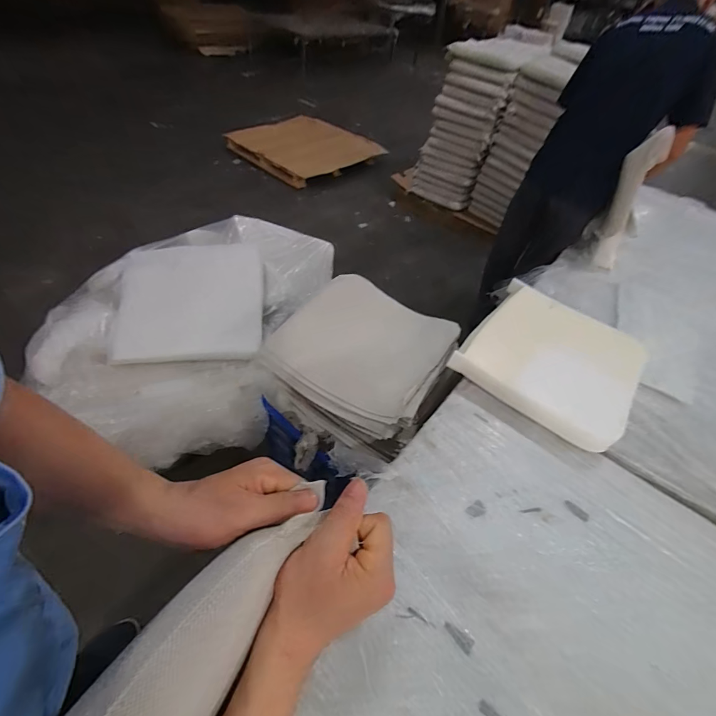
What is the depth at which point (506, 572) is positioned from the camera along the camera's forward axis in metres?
0.646

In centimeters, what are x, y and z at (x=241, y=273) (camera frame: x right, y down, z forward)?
(-51.9, -37.7, 156.4)

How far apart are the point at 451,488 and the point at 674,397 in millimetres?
731

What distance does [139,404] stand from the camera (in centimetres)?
109.8

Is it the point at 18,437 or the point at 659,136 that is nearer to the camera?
the point at 18,437

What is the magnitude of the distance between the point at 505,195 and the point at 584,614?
2.582 m

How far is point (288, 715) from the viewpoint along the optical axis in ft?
0.831

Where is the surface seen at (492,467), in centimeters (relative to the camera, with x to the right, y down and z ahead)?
(30.4, 24.8, 79.8)

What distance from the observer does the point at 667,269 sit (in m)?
1.450

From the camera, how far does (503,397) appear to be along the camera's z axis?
925mm

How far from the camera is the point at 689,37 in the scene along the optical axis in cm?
109.4

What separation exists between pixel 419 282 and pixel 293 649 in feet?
7.119

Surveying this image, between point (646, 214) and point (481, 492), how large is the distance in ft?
5.981

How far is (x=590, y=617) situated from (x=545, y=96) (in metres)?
2.493

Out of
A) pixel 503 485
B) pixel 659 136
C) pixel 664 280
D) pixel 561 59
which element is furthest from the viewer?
pixel 561 59

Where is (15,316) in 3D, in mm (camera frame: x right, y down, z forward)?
(-1797, -219, 1849)

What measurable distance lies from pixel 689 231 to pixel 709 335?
32.16 inches

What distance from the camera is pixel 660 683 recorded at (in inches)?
22.36

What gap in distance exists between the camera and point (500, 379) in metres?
0.937

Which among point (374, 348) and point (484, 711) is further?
point (374, 348)

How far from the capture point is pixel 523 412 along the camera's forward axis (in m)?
0.901

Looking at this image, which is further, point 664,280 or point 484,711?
point 664,280

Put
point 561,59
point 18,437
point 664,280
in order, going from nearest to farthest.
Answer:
1. point 18,437
2. point 664,280
3. point 561,59
